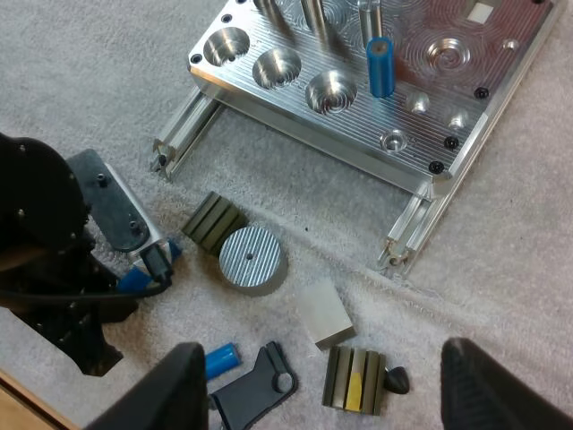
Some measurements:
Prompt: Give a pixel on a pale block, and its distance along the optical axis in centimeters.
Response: (322, 312), 38.6 centimetres

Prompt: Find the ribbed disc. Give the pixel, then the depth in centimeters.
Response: (252, 258), 41.8 centimetres

